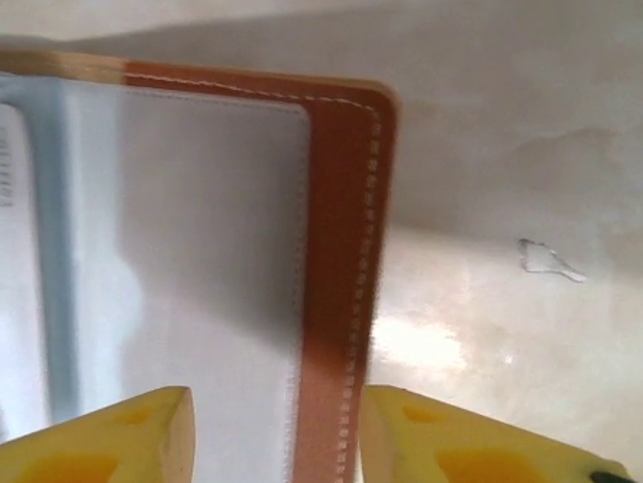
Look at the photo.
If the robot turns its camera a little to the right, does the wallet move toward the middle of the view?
No
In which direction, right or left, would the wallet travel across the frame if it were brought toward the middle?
Right
